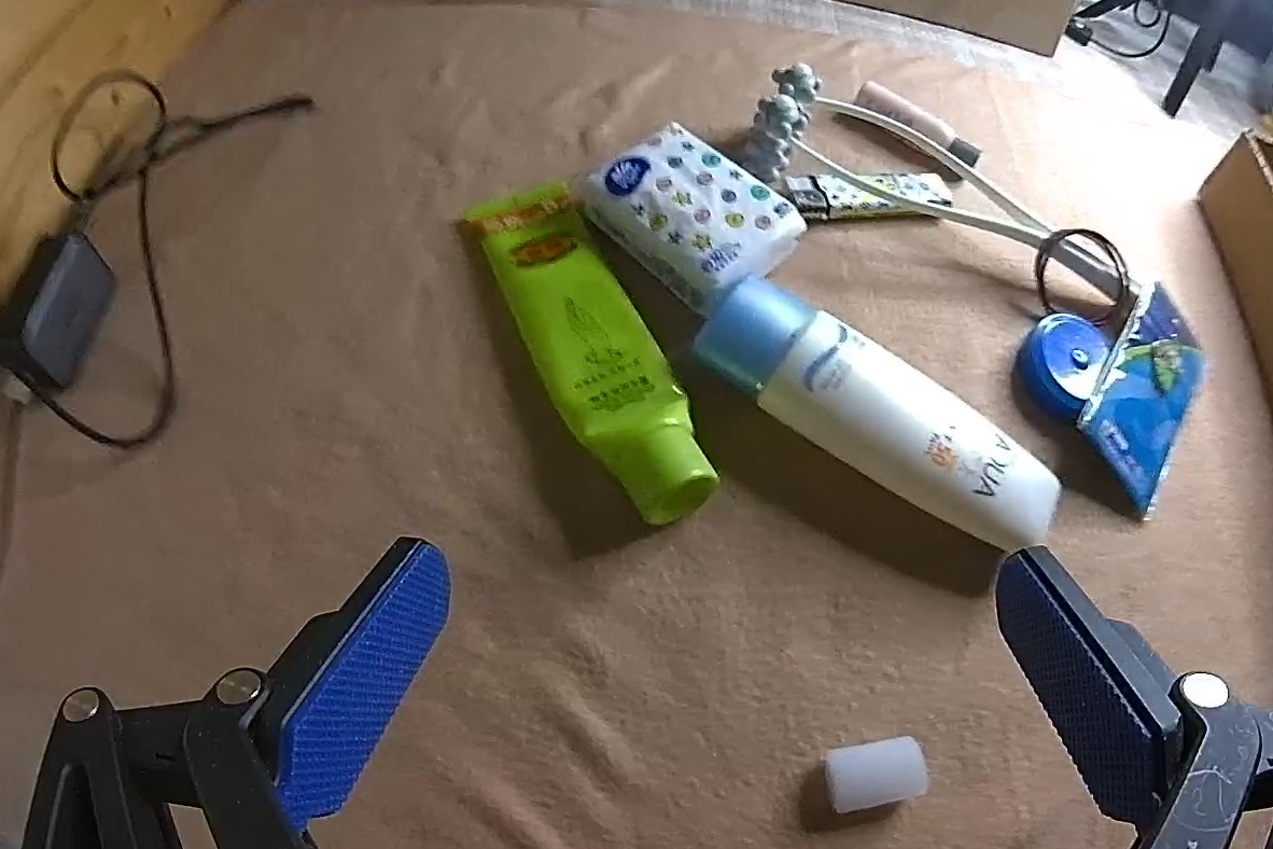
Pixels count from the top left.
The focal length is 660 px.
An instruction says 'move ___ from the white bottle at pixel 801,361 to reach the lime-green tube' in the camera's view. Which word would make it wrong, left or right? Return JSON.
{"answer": "right"}

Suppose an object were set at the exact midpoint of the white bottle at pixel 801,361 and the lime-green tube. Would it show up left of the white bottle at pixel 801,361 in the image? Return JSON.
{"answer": "yes"}

